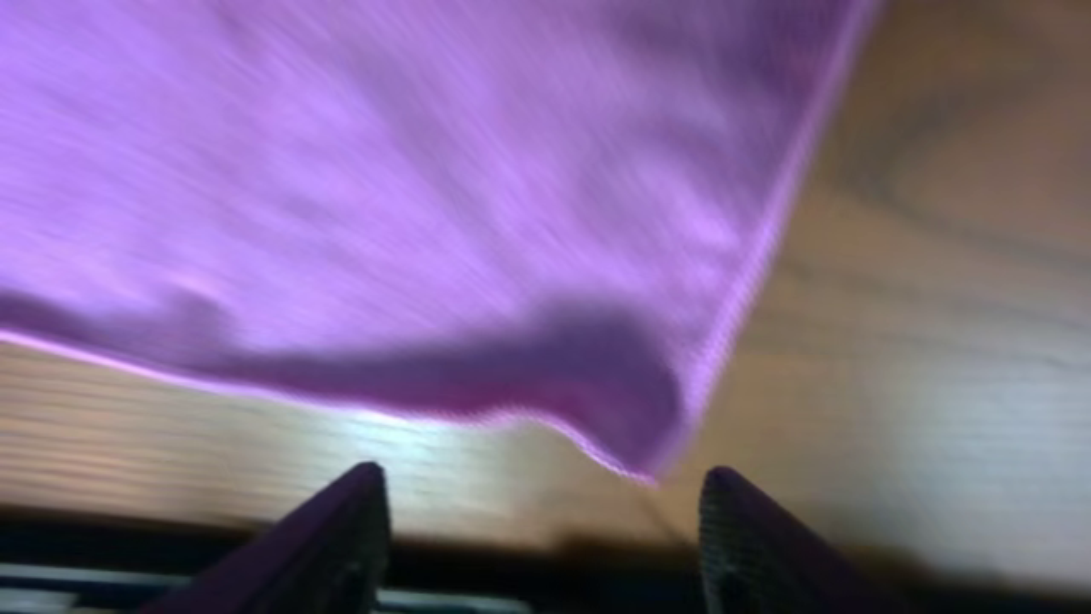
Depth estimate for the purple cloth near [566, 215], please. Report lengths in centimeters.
It's 16.7cm away.

